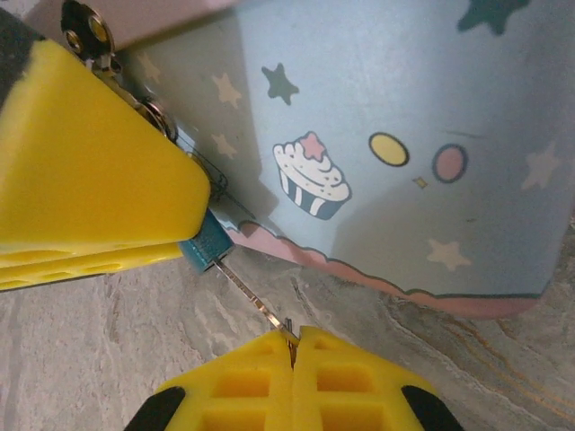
Prompt: Answer this for the image: the spot at [194, 174] closer to the camera than the spot at [387, 351]?
A: Yes
B: No
Response: A: Yes

Prompt: Answer this for the image: the spot at [294, 246] closer to the camera than the spot at [303, 312]?
A: Yes
B: No
Response: A: Yes

Prompt: Answer this for the image: the spot at [310, 258] closer to the camera than the spot at [2, 307]?
A: Yes
B: No
Response: A: Yes

Prompt: In this picture, how far from the camera is the spot at [250, 219]?
A: 6.8 inches
B: 13.2 inches
C: 3.5 inches
D: 25.7 inches
Response: C: 3.5 inches

Prompt: How far would I have to move to get from the spot at [310, 258] to the spot at [303, 312] in a straight line?
A: 4.6 inches
B: 2.4 inches
C: 8.8 inches
D: 16.8 inches
Response: B: 2.4 inches

